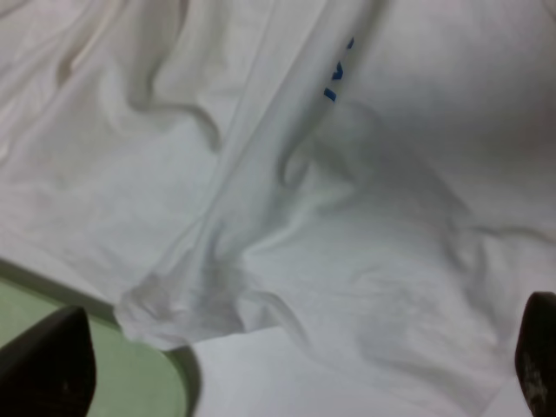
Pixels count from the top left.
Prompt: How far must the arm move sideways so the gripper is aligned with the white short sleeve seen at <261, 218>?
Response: Maybe 13 mm left.

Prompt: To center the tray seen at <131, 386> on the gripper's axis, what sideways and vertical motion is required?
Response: 90 mm left and 138 mm down, then it's aligned.

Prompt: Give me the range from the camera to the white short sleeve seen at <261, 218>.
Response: 272 mm from the camera.

